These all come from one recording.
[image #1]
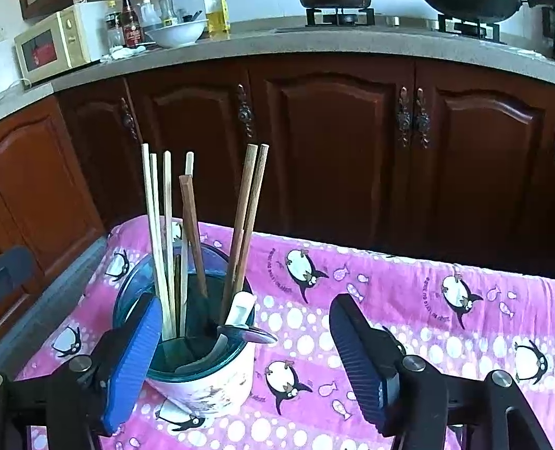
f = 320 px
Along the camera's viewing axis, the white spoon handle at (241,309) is 22.0 cm out.
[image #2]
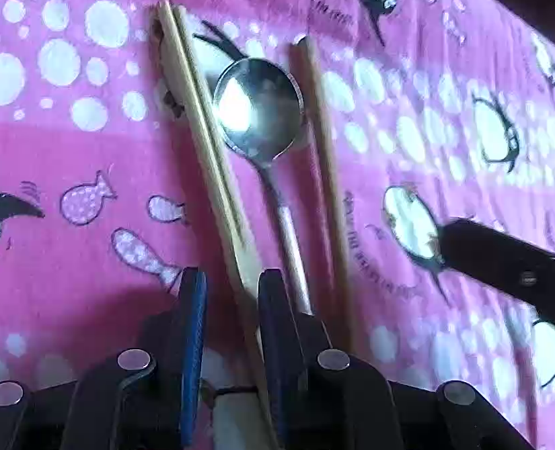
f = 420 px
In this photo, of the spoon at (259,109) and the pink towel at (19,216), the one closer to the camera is the pink towel.
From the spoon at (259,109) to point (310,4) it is 7.1 cm.
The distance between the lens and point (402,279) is 17.4 cm.
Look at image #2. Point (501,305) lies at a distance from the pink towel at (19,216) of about 22.6 cm.
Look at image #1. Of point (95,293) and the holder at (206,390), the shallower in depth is the holder at (206,390).
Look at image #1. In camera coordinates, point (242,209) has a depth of 23.9 cm.
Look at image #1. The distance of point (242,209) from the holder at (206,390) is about 14.4 cm.
